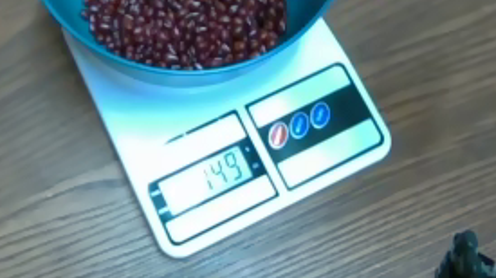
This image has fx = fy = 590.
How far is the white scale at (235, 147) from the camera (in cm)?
36.2
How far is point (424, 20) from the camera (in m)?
0.40
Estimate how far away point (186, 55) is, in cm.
32.0
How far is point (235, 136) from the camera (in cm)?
34.6
